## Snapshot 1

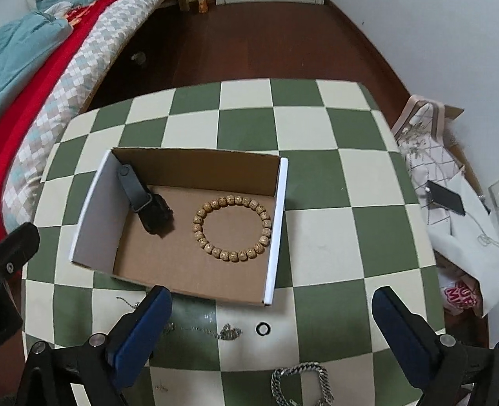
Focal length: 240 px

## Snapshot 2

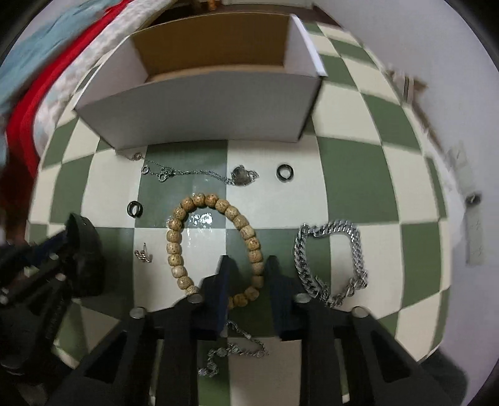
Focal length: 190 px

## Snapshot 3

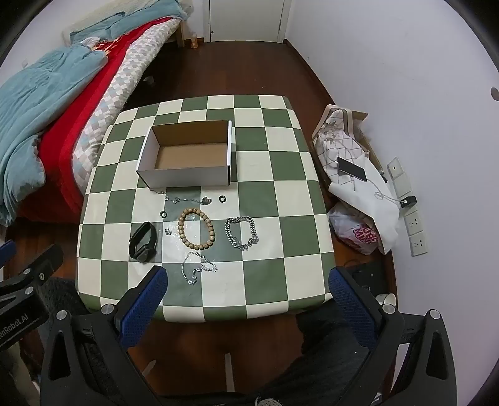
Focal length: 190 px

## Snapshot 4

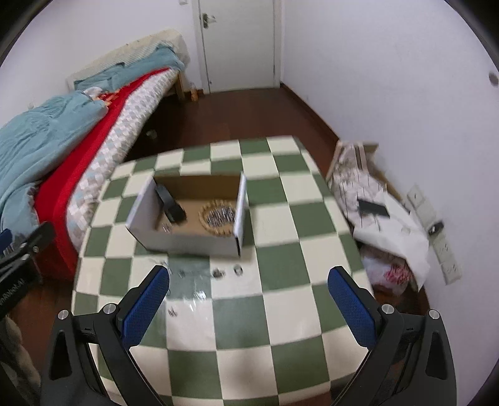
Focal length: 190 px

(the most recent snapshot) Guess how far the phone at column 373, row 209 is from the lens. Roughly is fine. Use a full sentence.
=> The estimated depth of the phone at column 373, row 209 from the camera is 621 mm.
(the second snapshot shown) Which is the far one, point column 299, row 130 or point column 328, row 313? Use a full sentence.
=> Of the two, point column 299, row 130 and point column 328, row 313, the farther is point column 299, row 130.
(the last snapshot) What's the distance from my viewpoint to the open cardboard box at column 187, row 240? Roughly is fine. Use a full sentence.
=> Relative to the camera, the open cardboard box at column 187, row 240 sits at a depth of 261 mm.
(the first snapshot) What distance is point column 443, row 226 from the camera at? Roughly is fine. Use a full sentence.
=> Point column 443, row 226 is at a depth of 465 mm.
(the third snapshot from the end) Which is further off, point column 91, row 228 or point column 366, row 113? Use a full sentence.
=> Comparing how far point column 91, row 228 and point column 366, row 113 are from the camera, the farther is point column 366, row 113.
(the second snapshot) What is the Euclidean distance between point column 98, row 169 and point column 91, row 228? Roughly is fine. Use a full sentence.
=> As the crow flies, point column 98, row 169 to point column 91, row 228 is 52 mm.
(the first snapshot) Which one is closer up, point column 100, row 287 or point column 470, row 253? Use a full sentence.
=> Of point column 470, row 253 and point column 100, row 287, the one nearer the lens is point column 100, row 287.
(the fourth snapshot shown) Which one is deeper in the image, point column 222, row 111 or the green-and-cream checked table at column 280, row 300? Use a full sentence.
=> Of the green-and-cream checked table at column 280, row 300 and point column 222, row 111, the one farther from the camera is point column 222, row 111.
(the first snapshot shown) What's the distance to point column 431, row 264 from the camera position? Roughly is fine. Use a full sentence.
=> The photo places point column 431, row 264 at a depth of 213 mm.
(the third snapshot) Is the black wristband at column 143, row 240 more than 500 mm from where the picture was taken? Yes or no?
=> No
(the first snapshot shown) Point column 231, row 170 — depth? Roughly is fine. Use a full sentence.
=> Point column 231, row 170 sits 224 mm from the camera.
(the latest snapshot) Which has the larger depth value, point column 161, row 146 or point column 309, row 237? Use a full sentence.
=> Of point column 161, row 146 and point column 309, row 237, the more distant from the viewpoint is point column 161, row 146.
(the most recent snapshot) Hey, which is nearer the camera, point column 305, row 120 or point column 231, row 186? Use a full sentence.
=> Between point column 231, row 186 and point column 305, row 120, the nearer to the camera turns out to be point column 231, row 186.
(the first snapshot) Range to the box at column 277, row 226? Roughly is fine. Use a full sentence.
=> Relative to the camera, the box at column 277, row 226 sits at a depth of 169 mm.
